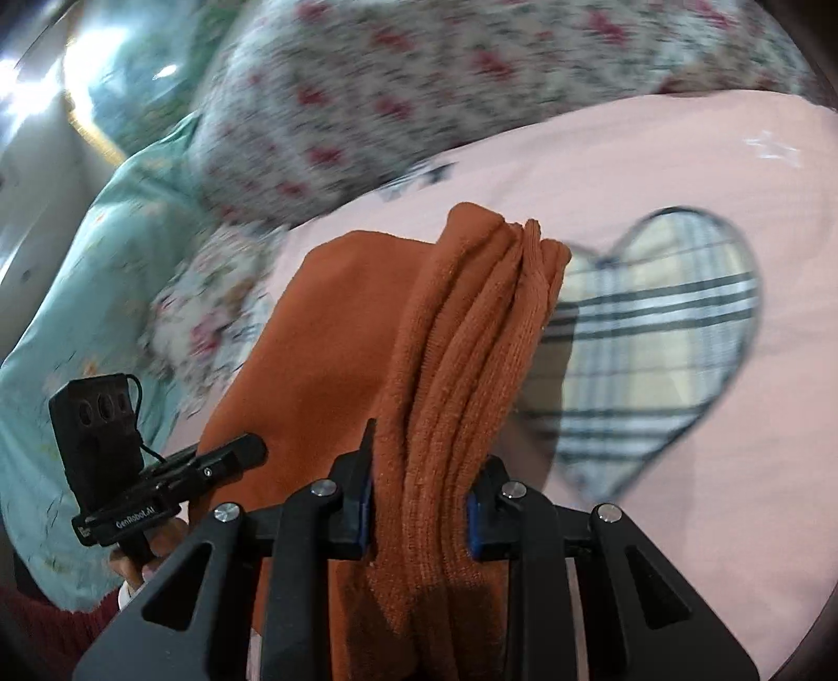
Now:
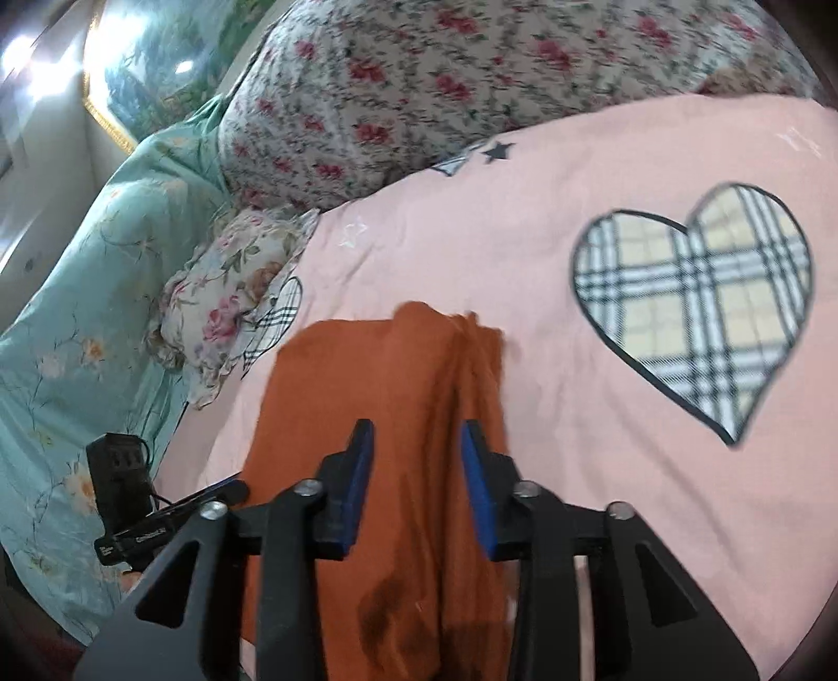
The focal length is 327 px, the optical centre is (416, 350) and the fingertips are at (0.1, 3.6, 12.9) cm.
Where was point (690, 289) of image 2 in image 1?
[598, 336]
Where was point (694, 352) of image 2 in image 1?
[588, 409]
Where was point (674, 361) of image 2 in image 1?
[567, 416]
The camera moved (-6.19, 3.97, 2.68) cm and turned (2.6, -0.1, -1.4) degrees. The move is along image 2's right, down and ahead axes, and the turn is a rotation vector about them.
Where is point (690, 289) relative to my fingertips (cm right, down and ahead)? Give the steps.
Same point in image 1: (598, 336)
Lens distortion: too large to triangulate
Depth ≈ 14.7 cm
Right of the camera ≈ 17.1 cm
Down from the camera ≈ -3.8 cm
Offset = (right, down, depth) − fingertips = (17.1, -3.8, 14.7) − (0.1, 3.6, 12.9) = (17.0, -7.4, 1.8) cm
Between the fingers? no
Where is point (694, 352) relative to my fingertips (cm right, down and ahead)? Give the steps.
Same point in image 1: (588, 409)
Lens distortion: too large to triangulate
Depth ≈ 13.1 cm
Right of the camera ≈ 15.4 cm
Down from the camera ≈ 0.1 cm
Offset = (right, down, depth) − fingertips = (15.4, 0.1, 13.1) − (0.1, 3.6, 12.9) = (15.3, -3.5, 0.2) cm
Between the fingers? no
